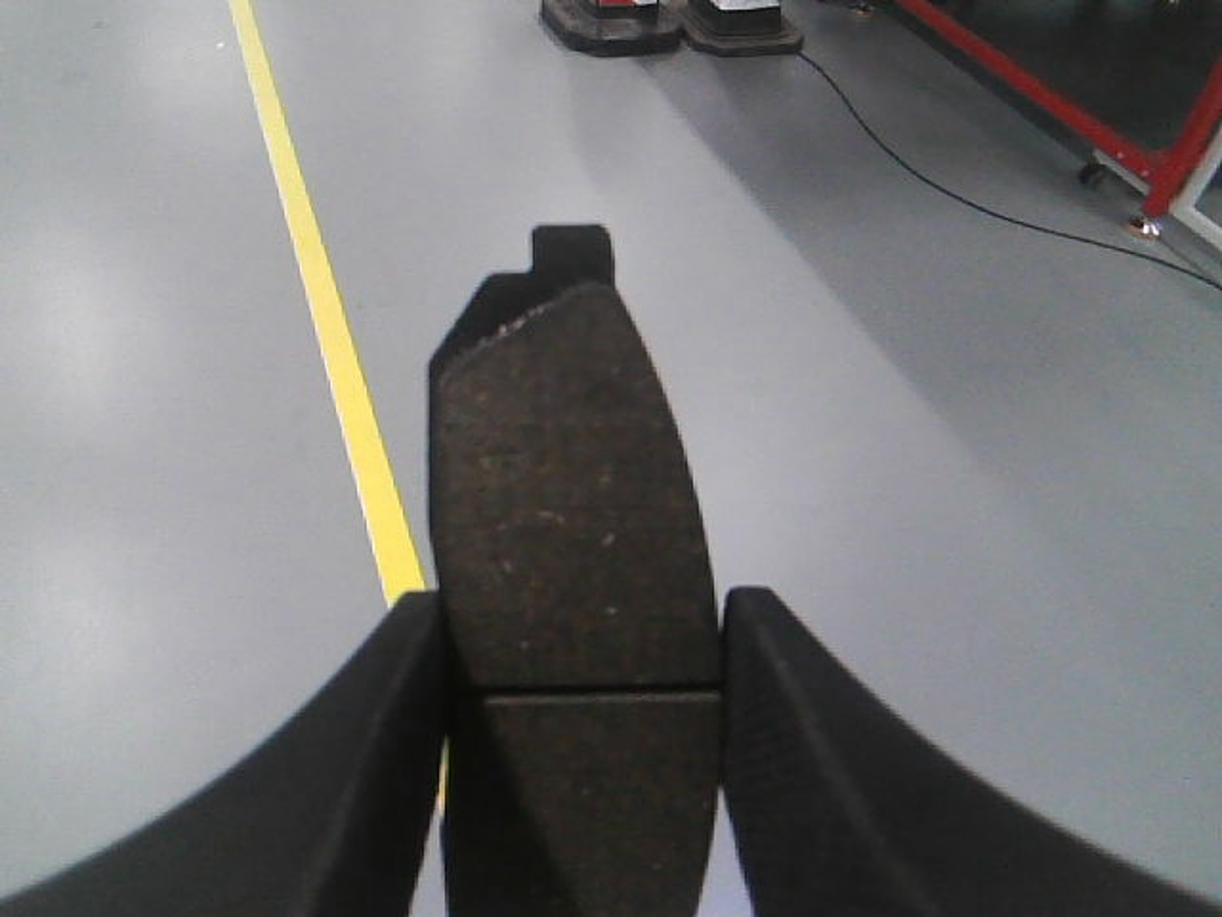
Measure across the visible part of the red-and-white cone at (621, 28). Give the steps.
Actual span ≈ 37.7 cm
Opposite edges: (550, 28), (680, 28)
Apparent span = 680 - 550 = 130 px
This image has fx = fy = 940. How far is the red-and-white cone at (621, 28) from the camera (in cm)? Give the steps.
Distance from the camera = focal length · actual span / apparent span = 940 · 37.7 / 130 = 272.6 cm
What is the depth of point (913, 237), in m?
2.14
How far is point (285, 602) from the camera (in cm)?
127.0
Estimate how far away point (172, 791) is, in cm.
107.3
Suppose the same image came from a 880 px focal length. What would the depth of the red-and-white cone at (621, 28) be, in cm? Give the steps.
Distance from the camera = focal length · actual span / apparent span = 880 · 37.7 / 130 = 255.2 cm
